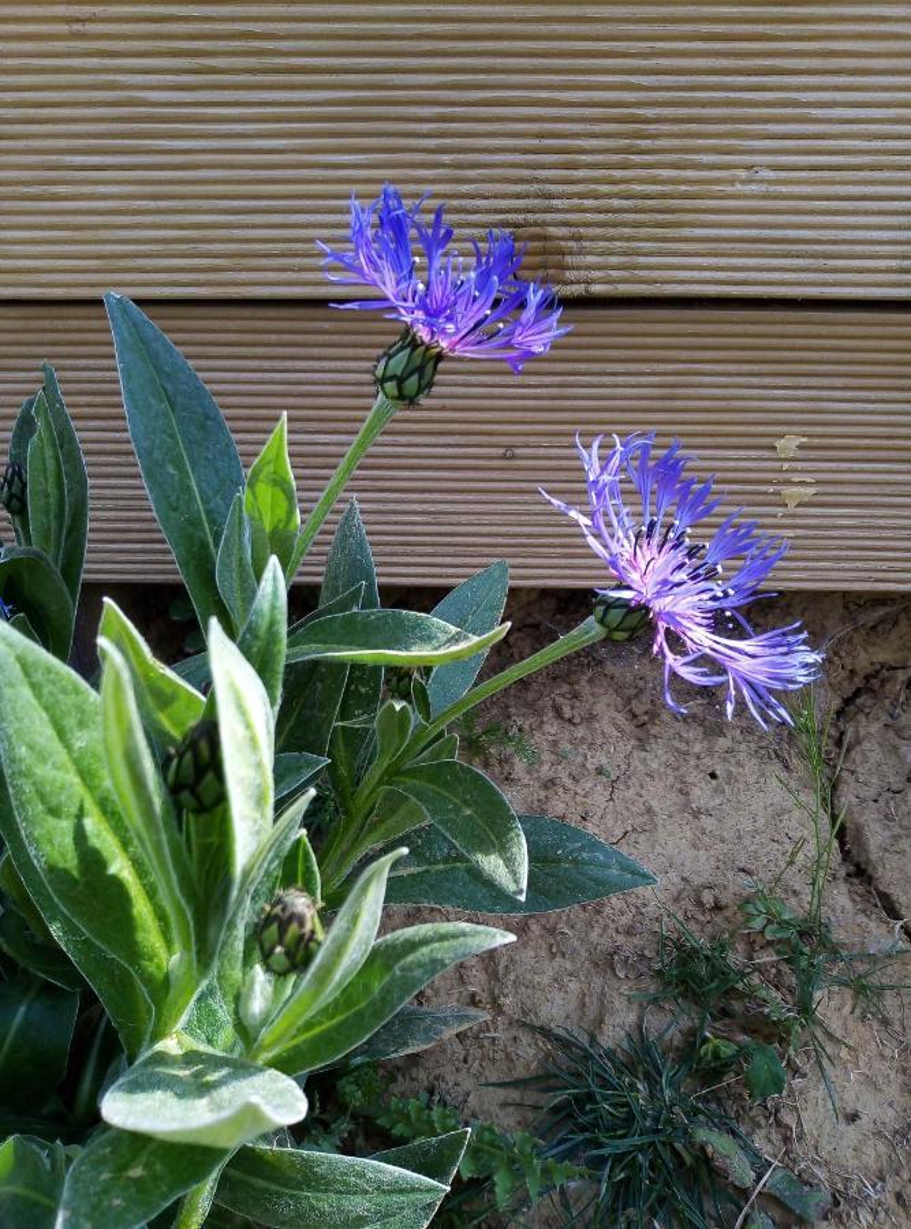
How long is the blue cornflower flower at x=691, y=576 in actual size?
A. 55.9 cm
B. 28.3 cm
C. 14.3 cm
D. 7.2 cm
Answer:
D
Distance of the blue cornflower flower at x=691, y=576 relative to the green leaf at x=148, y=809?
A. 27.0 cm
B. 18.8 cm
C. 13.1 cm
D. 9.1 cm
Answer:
C
